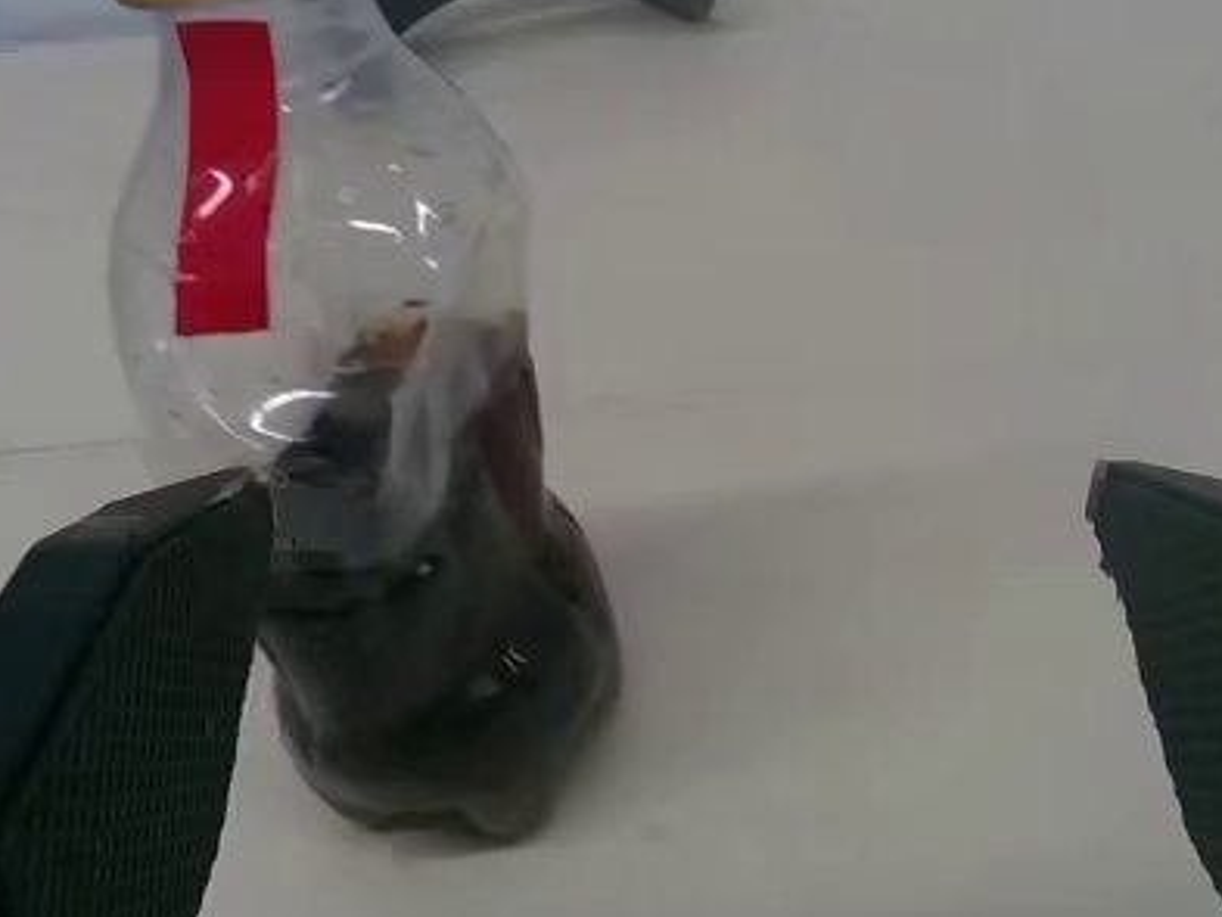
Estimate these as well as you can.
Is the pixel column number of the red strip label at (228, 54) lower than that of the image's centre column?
Yes
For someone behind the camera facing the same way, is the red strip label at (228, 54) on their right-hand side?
No
